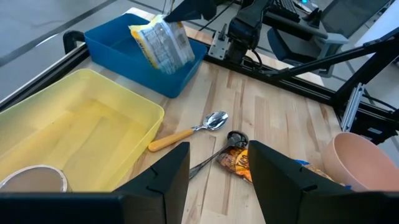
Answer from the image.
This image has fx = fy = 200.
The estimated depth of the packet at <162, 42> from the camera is 42.6 centimetres.
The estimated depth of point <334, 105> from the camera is 65.1 centimetres.
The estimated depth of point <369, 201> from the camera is 3.8 centimetres.
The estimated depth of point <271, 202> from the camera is 7.9 centimetres.
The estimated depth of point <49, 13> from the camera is 205.6 centimetres.
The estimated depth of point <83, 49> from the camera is 49.0 centimetres.
